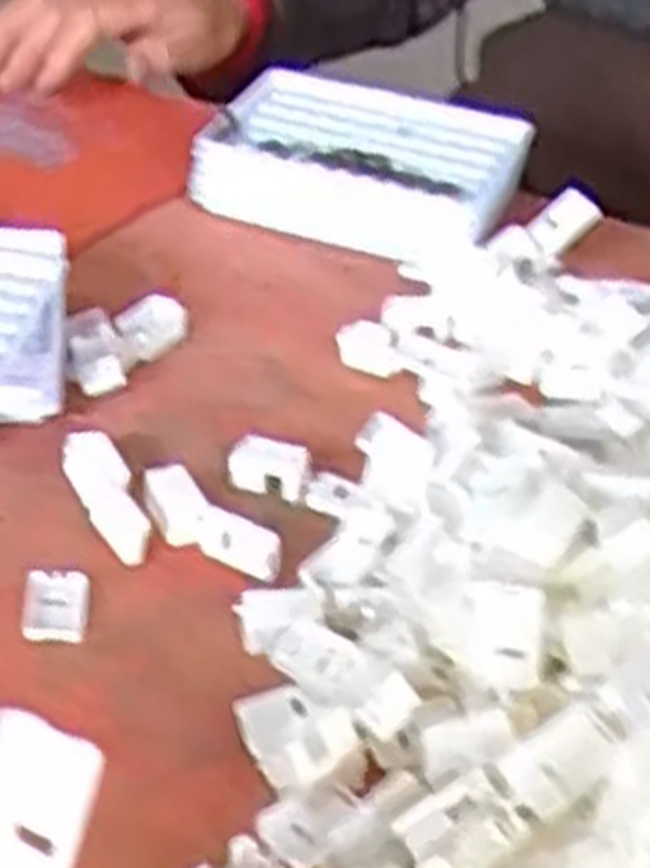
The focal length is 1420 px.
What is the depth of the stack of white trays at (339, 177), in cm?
65.3
